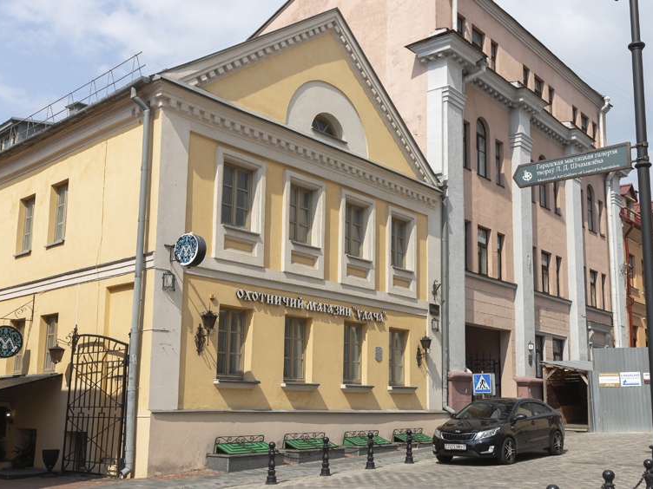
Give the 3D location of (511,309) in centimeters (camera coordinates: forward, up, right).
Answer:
(2740, -215, 613)

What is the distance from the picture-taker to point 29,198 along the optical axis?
814 inches

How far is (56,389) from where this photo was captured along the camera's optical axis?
18.2m

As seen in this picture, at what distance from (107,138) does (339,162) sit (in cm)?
564

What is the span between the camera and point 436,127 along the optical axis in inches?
976

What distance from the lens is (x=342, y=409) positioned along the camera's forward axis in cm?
1991

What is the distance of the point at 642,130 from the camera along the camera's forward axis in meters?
9.72

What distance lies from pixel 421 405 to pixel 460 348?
2.40 metres

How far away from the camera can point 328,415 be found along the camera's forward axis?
19.5 m

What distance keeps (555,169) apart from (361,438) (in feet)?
36.3

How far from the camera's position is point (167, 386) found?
16024mm

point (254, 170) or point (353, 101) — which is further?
point (353, 101)

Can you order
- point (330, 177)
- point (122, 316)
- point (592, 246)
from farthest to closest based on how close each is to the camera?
1. point (592, 246)
2. point (330, 177)
3. point (122, 316)

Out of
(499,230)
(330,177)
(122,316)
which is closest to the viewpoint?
(122,316)

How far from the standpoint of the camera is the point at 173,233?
16.7 m

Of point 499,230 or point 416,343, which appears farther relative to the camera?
point 499,230

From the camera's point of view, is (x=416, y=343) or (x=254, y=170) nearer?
(x=254, y=170)

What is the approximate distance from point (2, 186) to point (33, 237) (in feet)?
8.28

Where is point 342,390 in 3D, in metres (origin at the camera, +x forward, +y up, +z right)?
(20.03, -3.52, 0.39)

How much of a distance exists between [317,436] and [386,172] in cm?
727

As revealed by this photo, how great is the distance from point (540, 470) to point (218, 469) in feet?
20.9

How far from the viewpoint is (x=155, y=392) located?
15821 mm

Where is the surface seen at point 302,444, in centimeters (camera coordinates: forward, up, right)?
(1828, -438, -52)
